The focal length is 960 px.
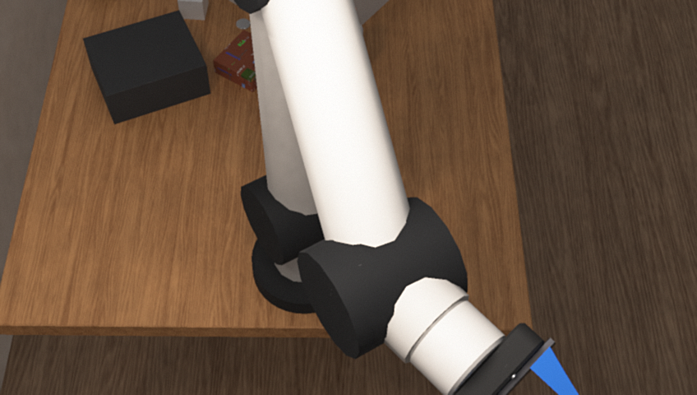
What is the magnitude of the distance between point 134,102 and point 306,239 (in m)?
0.431

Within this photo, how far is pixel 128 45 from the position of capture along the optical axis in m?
1.439

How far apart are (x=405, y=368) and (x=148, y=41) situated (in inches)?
37.54

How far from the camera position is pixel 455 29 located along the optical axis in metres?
1.564

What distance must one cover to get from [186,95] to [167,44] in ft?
0.269

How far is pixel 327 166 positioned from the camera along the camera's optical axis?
0.830 meters

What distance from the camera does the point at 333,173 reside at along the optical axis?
0.829m

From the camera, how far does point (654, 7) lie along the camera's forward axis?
106.23 inches

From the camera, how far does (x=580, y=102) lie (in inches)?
98.15

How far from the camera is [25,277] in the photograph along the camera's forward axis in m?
1.284

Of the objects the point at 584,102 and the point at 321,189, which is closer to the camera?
the point at 321,189

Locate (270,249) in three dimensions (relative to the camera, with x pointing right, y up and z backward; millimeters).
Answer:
(-94, -63, -1169)

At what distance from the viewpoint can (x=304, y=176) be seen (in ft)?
3.490

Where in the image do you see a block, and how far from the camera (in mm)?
(193, 9), 1546 mm

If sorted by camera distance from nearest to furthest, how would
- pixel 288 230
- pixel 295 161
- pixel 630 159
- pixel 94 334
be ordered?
pixel 295 161 < pixel 288 230 < pixel 94 334 < pixel 630 159

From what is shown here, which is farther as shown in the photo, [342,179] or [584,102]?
[584,102]

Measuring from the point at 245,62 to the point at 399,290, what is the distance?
0.739m

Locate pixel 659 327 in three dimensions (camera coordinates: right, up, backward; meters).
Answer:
(0.686, -0.287, -2.124)
